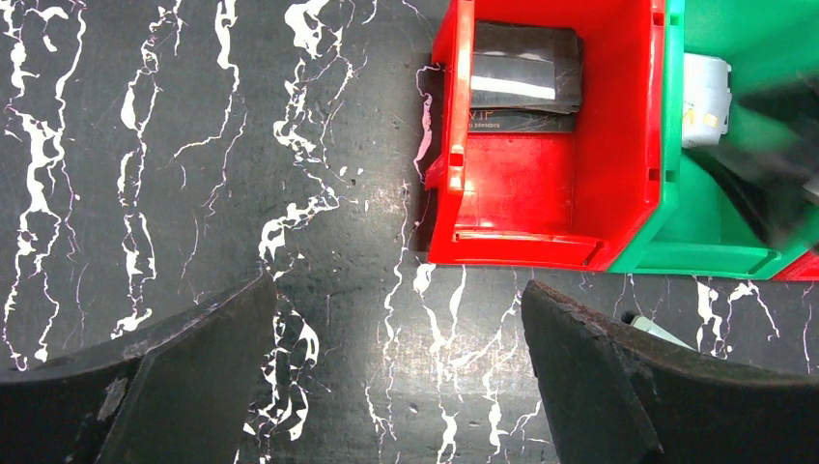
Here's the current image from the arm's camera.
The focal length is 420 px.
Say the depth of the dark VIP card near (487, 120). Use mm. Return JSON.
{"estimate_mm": 290}
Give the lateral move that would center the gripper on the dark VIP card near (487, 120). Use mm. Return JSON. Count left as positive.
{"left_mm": -62}
